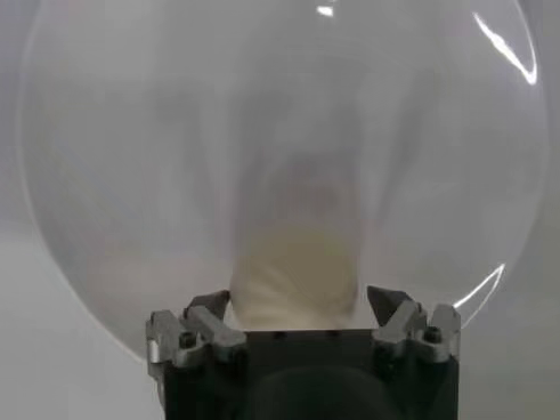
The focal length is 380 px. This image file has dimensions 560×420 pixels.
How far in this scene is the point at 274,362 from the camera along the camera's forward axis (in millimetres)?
148

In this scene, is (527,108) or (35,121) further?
(527,108)

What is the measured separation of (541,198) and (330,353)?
0.226 metres

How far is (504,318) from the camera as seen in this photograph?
0.921 feet

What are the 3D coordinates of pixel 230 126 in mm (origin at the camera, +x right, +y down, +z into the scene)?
(-31, -52, 236)

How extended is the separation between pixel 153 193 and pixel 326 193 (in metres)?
0.110

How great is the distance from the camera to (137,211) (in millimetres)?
232

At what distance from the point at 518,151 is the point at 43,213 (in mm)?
298

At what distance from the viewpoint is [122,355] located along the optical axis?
0.242 m

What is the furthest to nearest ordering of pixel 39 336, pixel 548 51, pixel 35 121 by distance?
pixel 548 51 > pixel 39 336 > pixel 35 121

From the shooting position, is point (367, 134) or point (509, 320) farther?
point (509, 320)

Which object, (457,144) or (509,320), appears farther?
(509,320)

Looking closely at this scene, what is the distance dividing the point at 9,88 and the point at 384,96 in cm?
22.8

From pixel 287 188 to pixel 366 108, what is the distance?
74mm

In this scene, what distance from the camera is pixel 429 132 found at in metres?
0.252

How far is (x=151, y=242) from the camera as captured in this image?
0.775ft

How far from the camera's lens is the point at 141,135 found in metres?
0.228

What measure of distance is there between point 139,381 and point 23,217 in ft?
0.413

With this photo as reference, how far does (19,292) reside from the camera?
0.231 metres

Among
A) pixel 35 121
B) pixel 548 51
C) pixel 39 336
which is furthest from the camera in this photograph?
pixel 548 51

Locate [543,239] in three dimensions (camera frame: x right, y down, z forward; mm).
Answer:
(202, 22, 280)

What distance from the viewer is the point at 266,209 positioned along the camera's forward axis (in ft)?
0.803

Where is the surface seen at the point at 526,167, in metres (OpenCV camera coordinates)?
(0.167, -0.029, 0.249)
